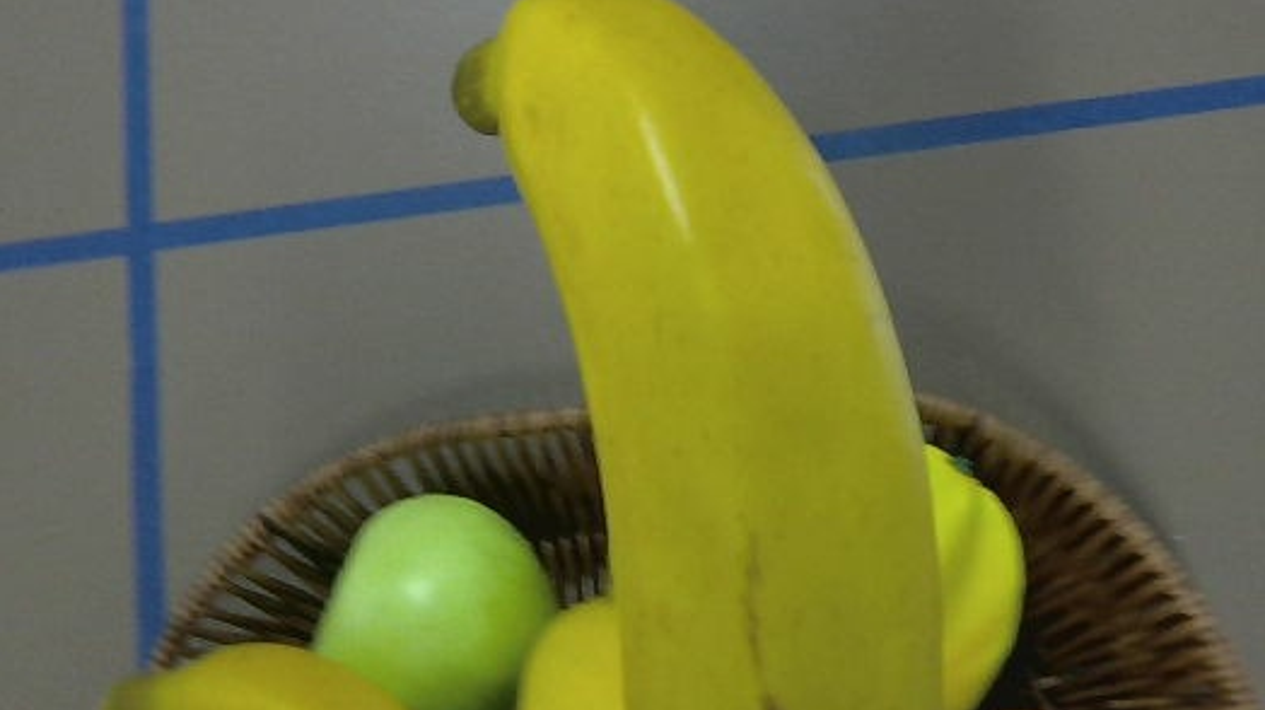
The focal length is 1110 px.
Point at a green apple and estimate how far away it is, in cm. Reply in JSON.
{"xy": [440, 604], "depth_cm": 27.8}
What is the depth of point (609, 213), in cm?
12.4
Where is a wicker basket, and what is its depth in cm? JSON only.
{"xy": [1121, 653], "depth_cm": 29.6}
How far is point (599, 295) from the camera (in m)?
0.124
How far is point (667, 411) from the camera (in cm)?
11.9
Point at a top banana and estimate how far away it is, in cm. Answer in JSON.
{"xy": [756, 431], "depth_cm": 11.5}
